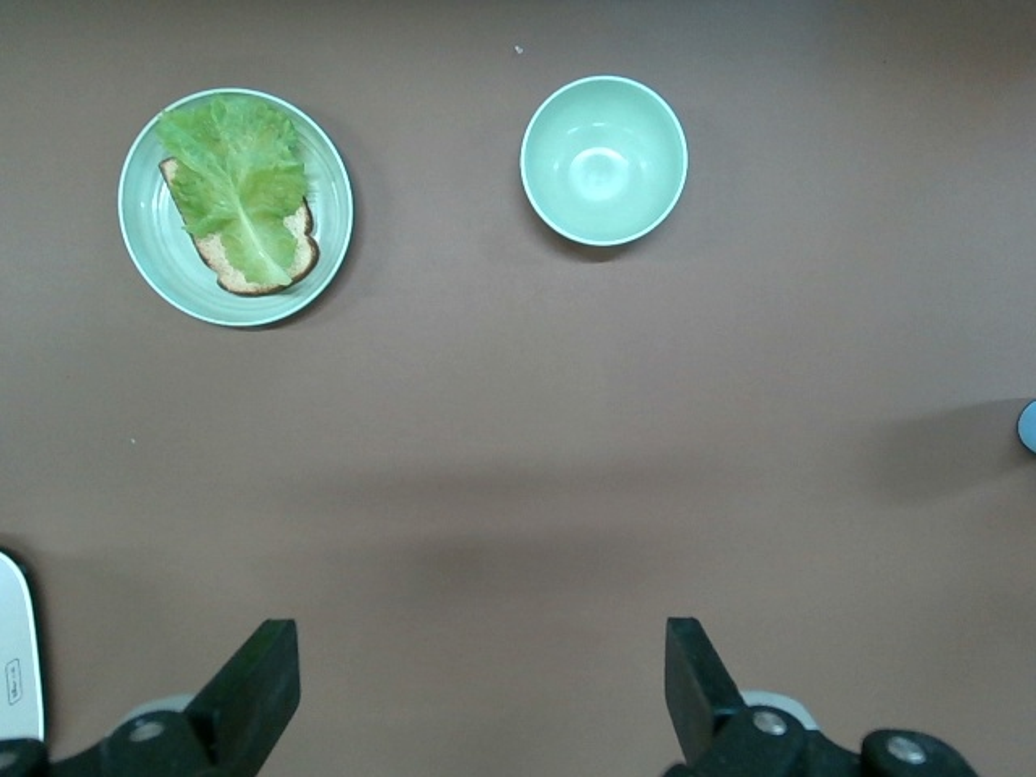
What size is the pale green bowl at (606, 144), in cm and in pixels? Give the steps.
Actual size ≈ 13.3 cm
Opposite edges: (603, 76), (603, 245)
Size in the image = 245 - 76 = 169 px
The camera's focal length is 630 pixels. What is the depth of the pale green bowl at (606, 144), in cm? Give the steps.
Distance = focal length * actual size / size in the image = 630 * 13.3 / 169 = 49.6 cm
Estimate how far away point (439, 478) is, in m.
0.579
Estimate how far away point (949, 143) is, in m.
0.558
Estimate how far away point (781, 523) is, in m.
0.586
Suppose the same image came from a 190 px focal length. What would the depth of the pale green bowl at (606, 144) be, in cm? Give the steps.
Distance = focal length * actual size / size in the image = 190 * 13.3 / 169 = 15.0 cm
